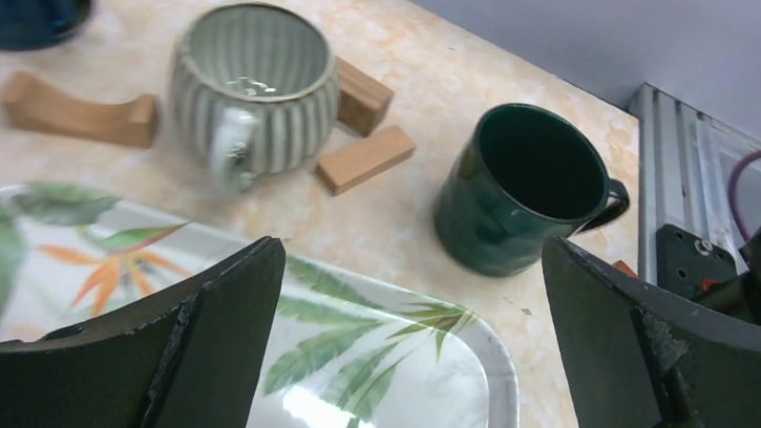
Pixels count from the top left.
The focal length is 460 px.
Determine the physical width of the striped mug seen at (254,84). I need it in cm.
10.1 centimeters
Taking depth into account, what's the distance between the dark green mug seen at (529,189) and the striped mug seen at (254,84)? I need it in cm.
21.2 centimeters
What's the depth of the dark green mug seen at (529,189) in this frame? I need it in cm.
32.1 centimeters
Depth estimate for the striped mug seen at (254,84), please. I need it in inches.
12.9 inches
